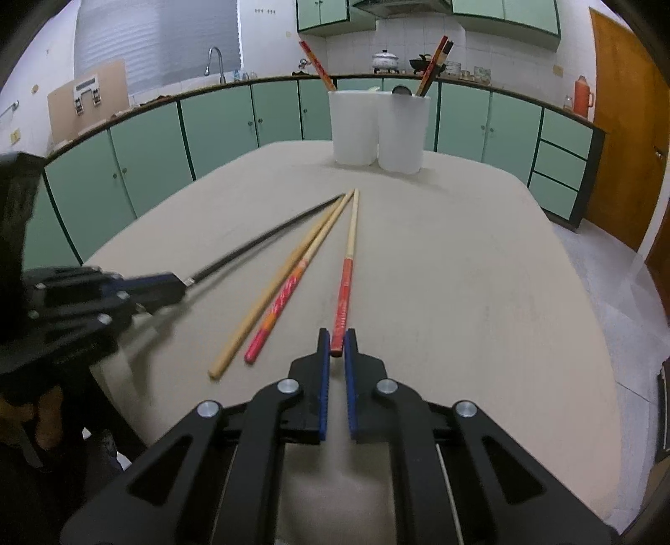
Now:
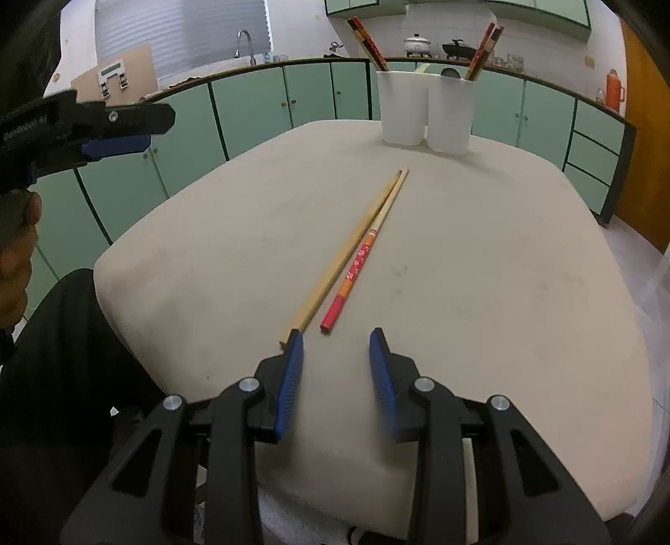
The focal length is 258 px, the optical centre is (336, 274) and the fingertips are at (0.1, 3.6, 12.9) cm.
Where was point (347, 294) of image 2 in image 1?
[271, 327]
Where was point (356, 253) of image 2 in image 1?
[284, 286]
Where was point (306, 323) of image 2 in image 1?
[232, 355]
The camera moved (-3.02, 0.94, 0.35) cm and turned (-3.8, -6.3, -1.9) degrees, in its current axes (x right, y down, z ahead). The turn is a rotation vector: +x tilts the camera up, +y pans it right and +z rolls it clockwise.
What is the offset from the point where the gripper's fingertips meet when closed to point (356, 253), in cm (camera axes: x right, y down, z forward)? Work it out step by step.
Match in image 1: (284, 286)
Lens distortion: small
Without the rotation = (284, 286) rotated by (3.8, 6.3, 1.9) degrees = (313, 268)
Disparity in x = 313 − 356 = -43 px
Pixels from centre = 313 − 336 = -23 px
Depth = (focal length × move right − pixels from centre × move ahead) / disparity = (258 × (-3.02) − (-23) × 0.35) / (-43) = (-779.16 − (-8.05)) / (-43) = -771.11 / (-43) = 17.9 cm
Right of the camera = (x − centre x) × depth / focal length = (356 − 336) × 17.9 / 258 = 1.4 cm
Down from the camera = (y − centre y) × depth / focal length = (253 − 274) × 17.9 / 258 = -1.5 cm
Offset = (right, down, depth) − fingertips = (1.4, -1.5, 17.9) − (0.1, 3.6, 12.9) = (1.3, -5.1, 5.0) cm
Between the fingers? no
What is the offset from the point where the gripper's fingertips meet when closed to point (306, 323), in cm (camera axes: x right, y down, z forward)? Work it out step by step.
Match in image 1: (232, 355)
Lens distortion: too large to triangulate
Depth by eye ≈ 14.0 cm
Right of the camera = (x − centre x) × depth / focal length = (306 − 336) × 14.0 / 258 = -1.6 cm
Down from the camera = (y − centre y) × depth / focal length = (323 − 274) × 14.0 / 258 = 2.7 cm
Offset = (right, down, depth) − fingertips = (-1.6, 2.7, 14.0) − (0.1, 3.6, 12.9) = (-1.7, -0.9, 1.1) cm
Between the fingers? maybe
